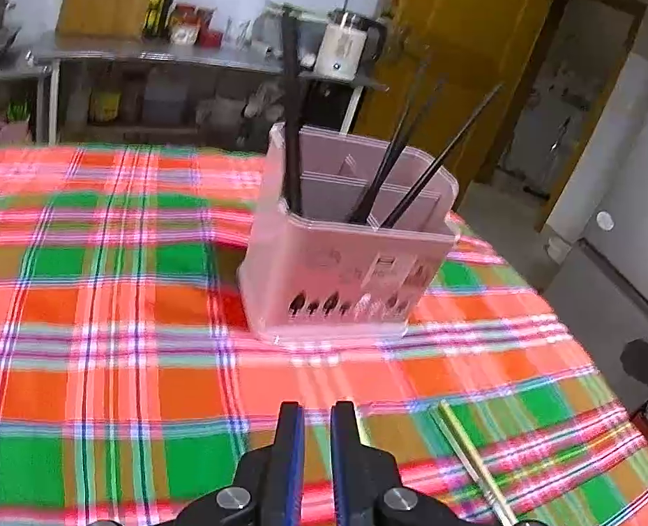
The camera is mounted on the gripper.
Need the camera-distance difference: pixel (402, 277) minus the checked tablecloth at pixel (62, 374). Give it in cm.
approximately 9.8 cm
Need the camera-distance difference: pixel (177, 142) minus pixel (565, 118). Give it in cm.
approximately -201.1 cm
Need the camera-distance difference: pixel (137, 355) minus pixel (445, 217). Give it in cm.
approximately -7.6 cm
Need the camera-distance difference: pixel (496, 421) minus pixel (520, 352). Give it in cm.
approximately -8.3 cm
